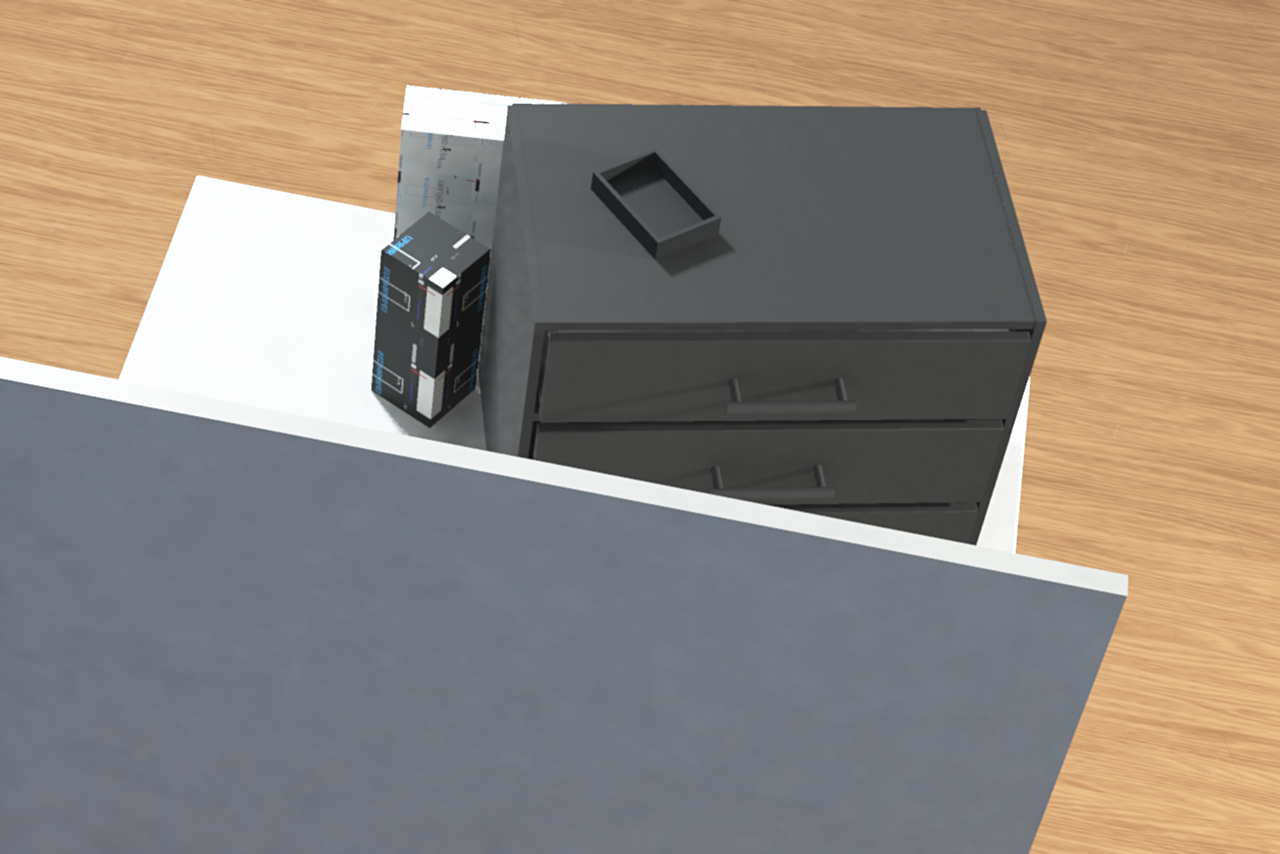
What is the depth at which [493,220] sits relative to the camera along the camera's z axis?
2.85 metres

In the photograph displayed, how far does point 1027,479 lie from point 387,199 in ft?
3.23

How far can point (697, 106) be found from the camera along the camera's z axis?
264.8cm

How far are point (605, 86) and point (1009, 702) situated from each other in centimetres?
223.2

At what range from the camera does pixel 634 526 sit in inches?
85.41

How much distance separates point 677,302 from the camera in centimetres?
247.6

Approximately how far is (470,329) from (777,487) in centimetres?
35.6

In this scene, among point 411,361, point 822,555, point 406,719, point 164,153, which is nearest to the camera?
point 822,555

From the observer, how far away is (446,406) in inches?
111.11

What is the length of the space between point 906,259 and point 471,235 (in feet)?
1.68

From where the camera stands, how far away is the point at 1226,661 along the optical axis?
12.244 ft

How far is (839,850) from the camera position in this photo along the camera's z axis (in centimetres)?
242.7

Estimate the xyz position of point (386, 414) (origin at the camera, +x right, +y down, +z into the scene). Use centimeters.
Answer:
(-24.5, -1.2, 282.3)

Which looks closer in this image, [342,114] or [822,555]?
[822,555]

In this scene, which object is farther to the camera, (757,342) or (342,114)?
(342,114)

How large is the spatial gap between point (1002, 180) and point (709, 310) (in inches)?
13.07

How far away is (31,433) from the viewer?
219.7 cm

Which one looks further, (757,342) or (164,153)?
(164,153)

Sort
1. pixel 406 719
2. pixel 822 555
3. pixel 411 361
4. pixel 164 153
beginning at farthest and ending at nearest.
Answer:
pixel 164 153 → pixel 411 361 → pixel 406 719 → pixel 822 555

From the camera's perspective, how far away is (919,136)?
2656mm

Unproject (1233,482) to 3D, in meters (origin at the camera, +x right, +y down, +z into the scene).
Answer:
(0.802, 0.075, 3.945)

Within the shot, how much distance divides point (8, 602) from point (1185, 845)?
1698 millimetres

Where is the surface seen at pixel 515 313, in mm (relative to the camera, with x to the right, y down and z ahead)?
(-110, -100, 2572)
